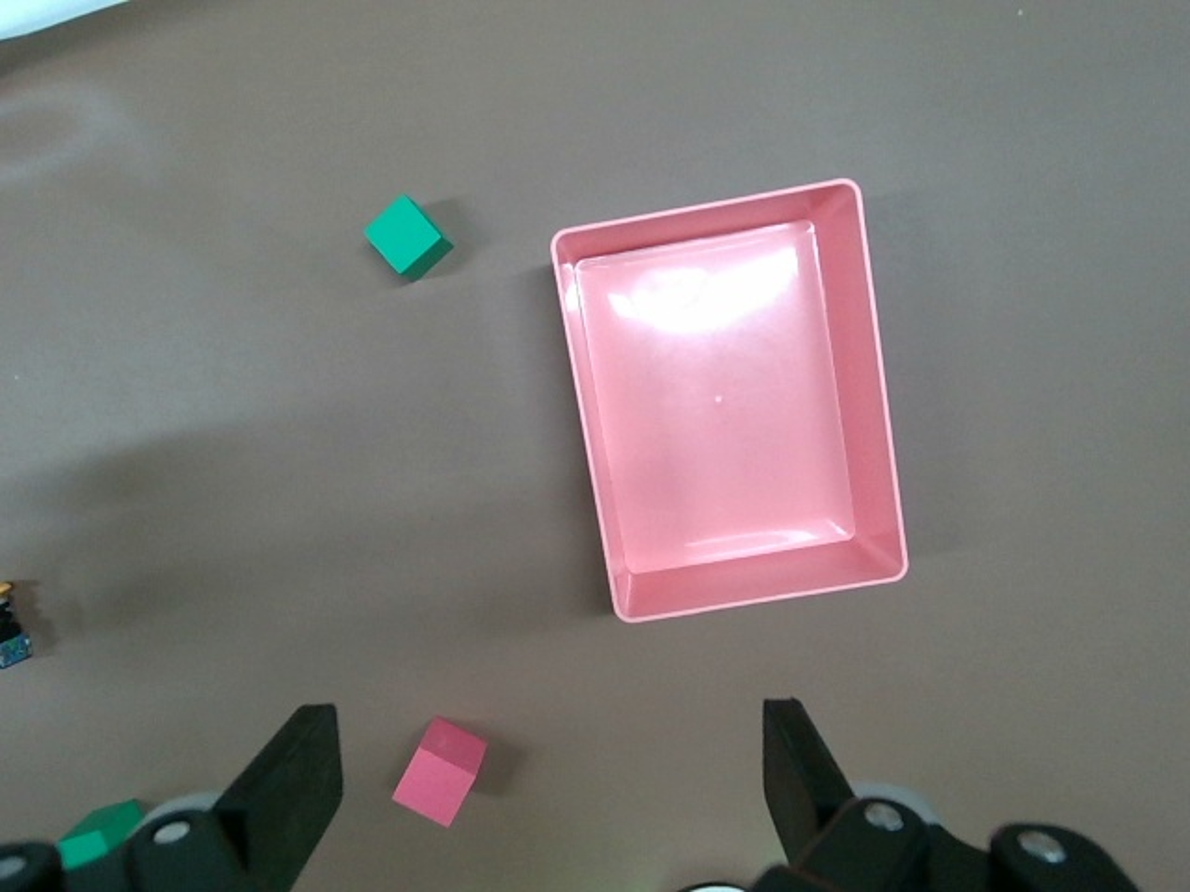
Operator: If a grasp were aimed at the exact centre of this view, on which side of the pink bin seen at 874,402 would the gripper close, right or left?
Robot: left
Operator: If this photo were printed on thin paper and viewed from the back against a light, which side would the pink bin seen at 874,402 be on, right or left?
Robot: left
